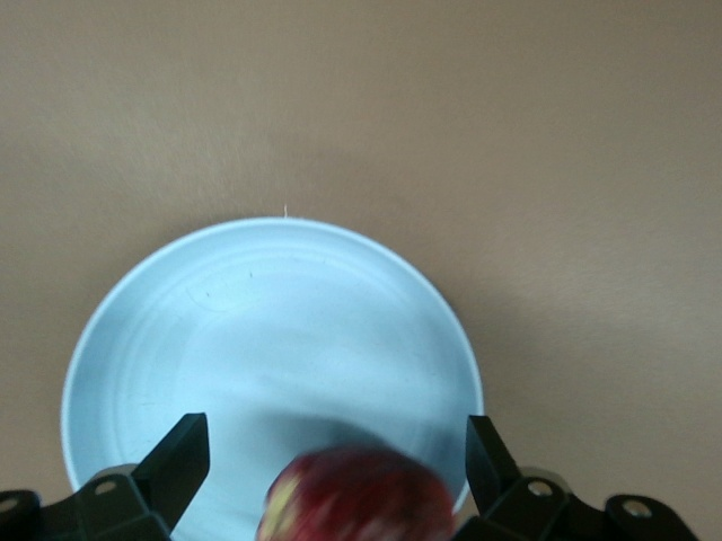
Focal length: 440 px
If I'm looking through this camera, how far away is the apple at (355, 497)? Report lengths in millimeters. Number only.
180

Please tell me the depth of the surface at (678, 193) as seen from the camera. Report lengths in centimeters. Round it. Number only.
24

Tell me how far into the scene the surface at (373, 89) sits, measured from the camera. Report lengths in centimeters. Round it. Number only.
22

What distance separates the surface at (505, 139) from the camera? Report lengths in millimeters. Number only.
231

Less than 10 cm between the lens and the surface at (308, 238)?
no

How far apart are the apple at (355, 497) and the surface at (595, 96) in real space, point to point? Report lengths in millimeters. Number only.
234

